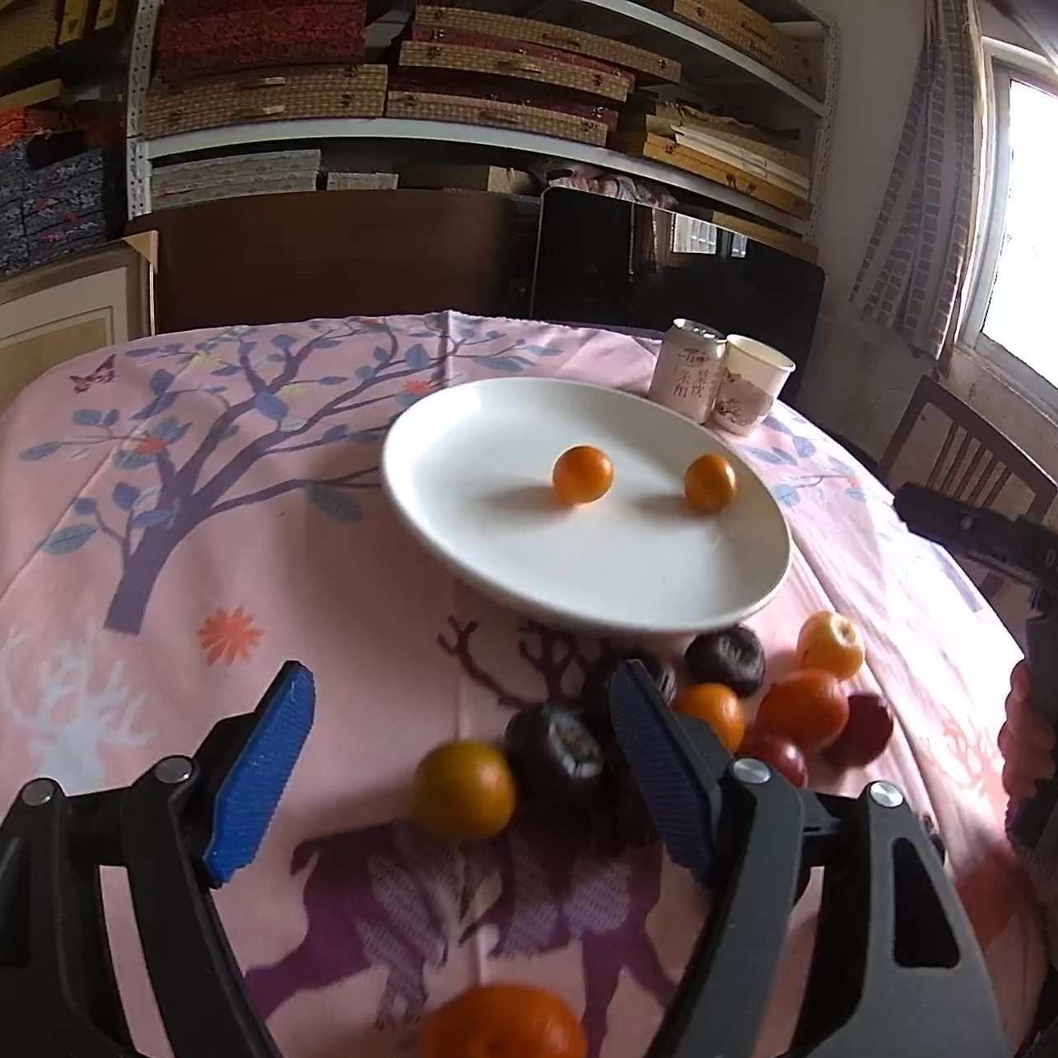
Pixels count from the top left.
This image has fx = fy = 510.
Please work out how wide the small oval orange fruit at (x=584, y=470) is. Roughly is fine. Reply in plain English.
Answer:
Around 0.04 m across.
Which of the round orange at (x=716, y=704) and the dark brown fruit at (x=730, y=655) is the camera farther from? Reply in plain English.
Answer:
The more distant is the dark brown fruit.
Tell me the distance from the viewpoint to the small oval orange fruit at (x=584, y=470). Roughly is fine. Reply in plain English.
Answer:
It's about 0.29 m away.
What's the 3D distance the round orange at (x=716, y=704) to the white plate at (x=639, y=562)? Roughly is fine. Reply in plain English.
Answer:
Estimated: 0.11 m.
